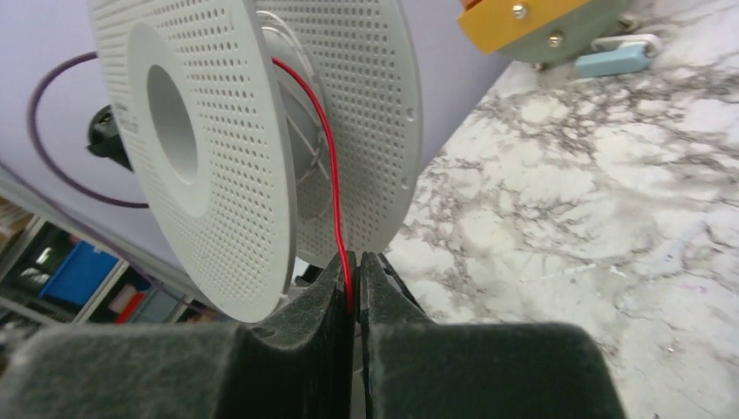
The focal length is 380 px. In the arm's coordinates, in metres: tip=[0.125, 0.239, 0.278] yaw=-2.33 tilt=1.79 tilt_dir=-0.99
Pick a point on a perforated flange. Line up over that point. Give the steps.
Perforated flange: pixel (188, 70)
Going straight down, the gripper lands at: (358, 260)
Error right in the picture ≈ 0.003 m
Error up in the picture ≈ 0.033 m
Picture right, in the arm's axes = (cos(yaw), sin(yaw)) = (cos(-2.33), sin(-2.33)) = (-0.688, -0.725)
Picture up, in the arm's axes = (-sin(yaw), cos(yaw)) = (0.725, -0.688)
Move = error right × picture right + error up × picture up = 0.003 × (-0.688, -0.725) + 0.033 × (0.725, -0.688) = (0.022, -0.025) m
Goal = tip + move = (0.125, 0.239) + (0.022, -0.025) = (0.147, 0.214) m
Length of the move = √(0.022² + (-0.025)²) = 0.033 m
Already lined up (within 0.02 m)? 0.033 ≥ 0.02, so no
